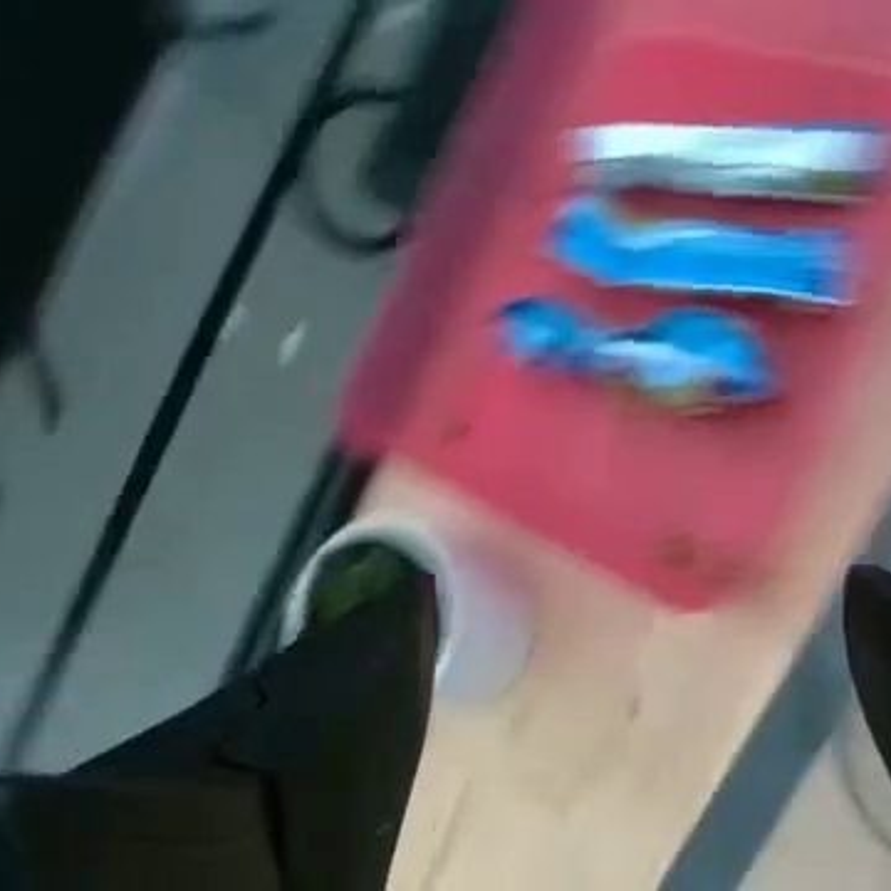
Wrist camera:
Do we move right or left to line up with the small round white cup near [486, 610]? Left.
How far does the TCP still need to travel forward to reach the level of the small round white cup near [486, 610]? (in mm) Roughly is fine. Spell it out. One hundred seventy-three millimetres.
